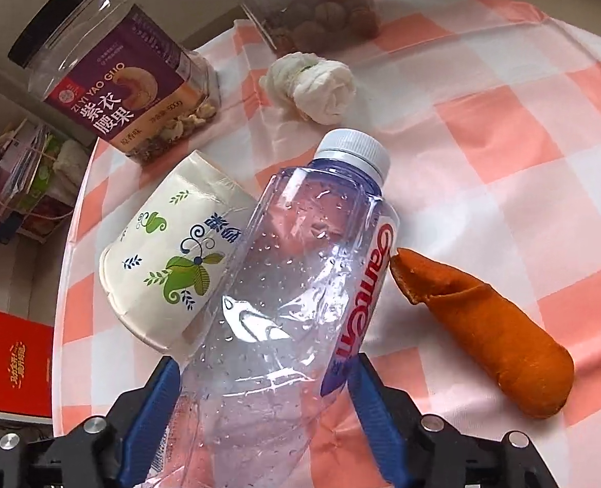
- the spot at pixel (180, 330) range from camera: 11.6 cm
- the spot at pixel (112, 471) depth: 5.0 cm
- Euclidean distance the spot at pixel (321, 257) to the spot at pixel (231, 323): 3.5 cm
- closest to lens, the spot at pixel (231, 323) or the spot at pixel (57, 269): The spot at pixel (231, 323)
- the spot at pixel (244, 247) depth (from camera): 10.6 cm
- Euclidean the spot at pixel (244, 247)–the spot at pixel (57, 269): 108.5 cm
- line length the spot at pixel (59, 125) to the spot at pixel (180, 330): 120.3 cm
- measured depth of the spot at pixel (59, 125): 85.5 cm
